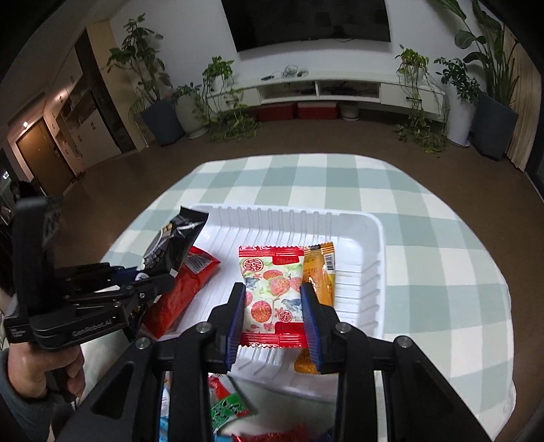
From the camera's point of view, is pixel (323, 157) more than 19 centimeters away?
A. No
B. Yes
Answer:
B.
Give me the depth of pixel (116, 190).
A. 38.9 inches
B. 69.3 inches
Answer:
B.
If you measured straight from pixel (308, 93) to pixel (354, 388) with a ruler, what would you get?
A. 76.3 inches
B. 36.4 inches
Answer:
A.
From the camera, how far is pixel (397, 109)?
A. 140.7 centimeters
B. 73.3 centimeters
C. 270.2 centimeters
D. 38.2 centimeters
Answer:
A.
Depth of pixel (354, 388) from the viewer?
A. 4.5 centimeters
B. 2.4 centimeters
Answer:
A.
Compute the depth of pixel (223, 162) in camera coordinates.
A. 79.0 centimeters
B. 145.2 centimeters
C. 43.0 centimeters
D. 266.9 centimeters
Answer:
C.
